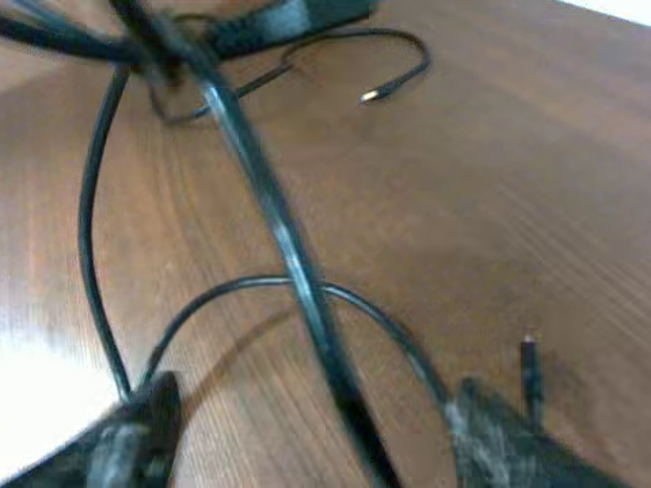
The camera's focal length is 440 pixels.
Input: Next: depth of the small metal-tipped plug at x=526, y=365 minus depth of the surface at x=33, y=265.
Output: -11.2 cm
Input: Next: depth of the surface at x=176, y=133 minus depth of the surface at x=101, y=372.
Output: 16.1 cm
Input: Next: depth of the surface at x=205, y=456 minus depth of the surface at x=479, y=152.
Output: -10.8 cm
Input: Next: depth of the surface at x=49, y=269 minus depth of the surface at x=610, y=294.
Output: 9.0 cm
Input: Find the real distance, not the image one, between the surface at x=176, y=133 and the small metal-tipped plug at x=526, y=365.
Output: 34.5 cm
